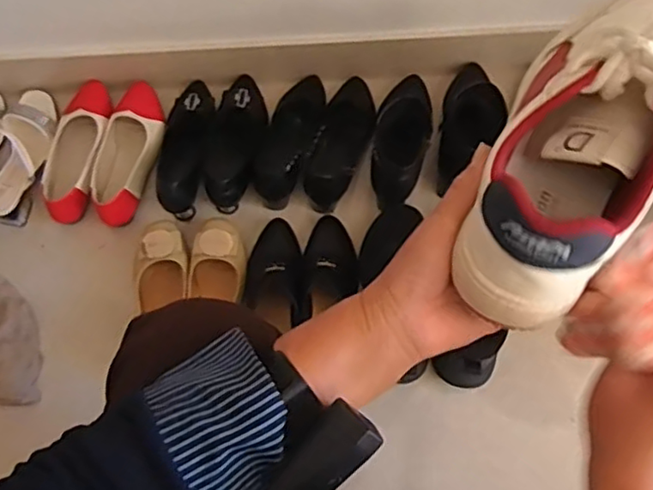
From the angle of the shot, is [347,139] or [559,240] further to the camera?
[347,139]

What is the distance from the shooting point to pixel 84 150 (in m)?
1.000

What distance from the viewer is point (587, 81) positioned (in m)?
0.342

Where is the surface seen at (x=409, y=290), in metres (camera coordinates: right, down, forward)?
(0.051, 0.029, 0.390)

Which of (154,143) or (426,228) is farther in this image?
(154,143)

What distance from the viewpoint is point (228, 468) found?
36.3 centimetres

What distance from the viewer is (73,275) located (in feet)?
3.240

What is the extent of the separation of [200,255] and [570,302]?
2.155 feet

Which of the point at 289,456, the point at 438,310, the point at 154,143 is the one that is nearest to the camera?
the point at 289,456

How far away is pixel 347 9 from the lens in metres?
1.005

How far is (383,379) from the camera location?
394 mm

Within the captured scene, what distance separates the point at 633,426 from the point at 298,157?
2.240ft

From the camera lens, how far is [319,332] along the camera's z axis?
0.391m

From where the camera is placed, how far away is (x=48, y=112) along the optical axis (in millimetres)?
1031

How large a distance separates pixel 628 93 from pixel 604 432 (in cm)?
19.5

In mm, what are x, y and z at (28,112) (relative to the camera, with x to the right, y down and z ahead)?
(-487, -215, 1033)

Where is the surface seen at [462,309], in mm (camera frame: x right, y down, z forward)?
(87, 41, 403)

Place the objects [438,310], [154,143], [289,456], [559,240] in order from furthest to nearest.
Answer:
[154,143] > [438,310] > [289,456] > [559,240]

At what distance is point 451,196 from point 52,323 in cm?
79.2

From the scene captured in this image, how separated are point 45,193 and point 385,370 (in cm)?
74.0

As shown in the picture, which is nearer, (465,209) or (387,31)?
(465,209)

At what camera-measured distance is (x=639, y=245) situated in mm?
371

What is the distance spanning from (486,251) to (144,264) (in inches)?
26.90
